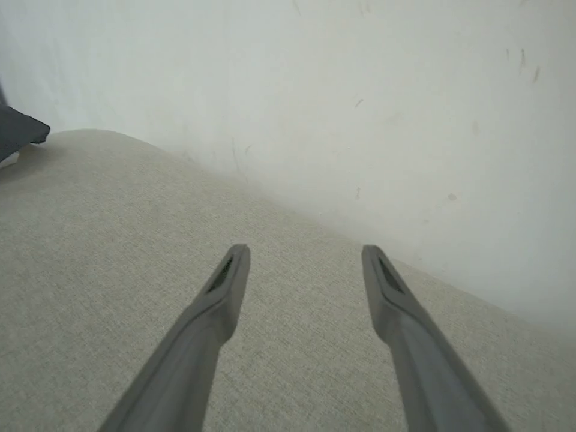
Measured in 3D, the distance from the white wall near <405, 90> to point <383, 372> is 29.5 centimeters.
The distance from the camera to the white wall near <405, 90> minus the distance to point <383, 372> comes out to 13.7 centimeters.
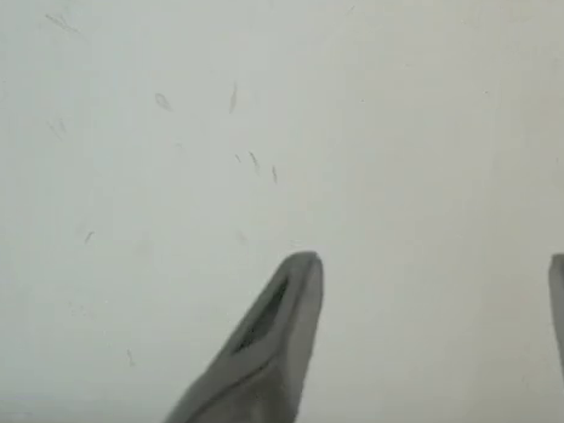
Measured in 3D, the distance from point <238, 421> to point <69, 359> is 63.0 centimeters.
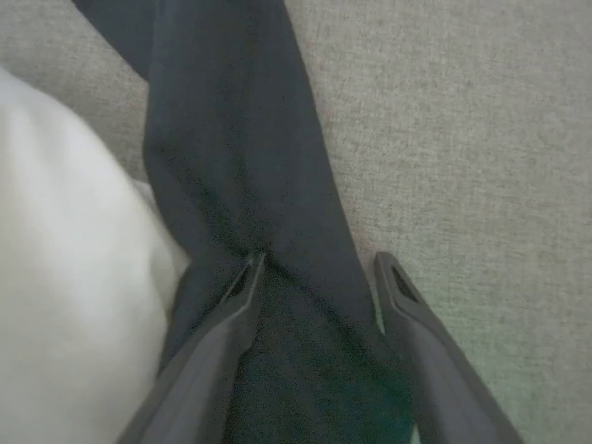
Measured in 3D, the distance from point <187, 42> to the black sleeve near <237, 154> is 4.1 centimeters.
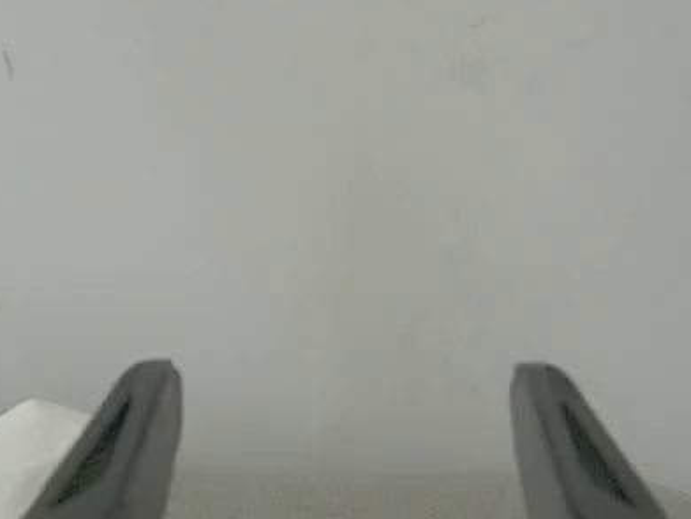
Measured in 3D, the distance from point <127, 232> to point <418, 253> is 17.9 centimeters.
